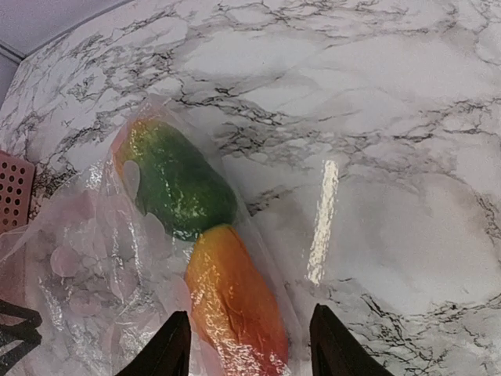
Query: In the wrist camera image, what side-to-side and up-down translation aligns the tool tip with the green fruit? Give it in millimeters.
Result: left 37 millimeters and up 20 millimeters
Query: How far does the pink basket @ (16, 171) sit from the gripper fingertips? Give it in millimeters.
Result: approx. 377 millimeters
Query: Where does the mango @ (236, 313) sit laterally compared with the fingertips? Give it in millimeters.
Result: left 7 millimeters
Query: Is the green fruit beyond where the jaws end up after a 100 millimeters advance along their pointing direction? Return a boolean.
Result: false
Query: how far till the fingertips are even with the mango @ (236, 313)
Give it in millimeters.
Result: approx. 22 millimeters
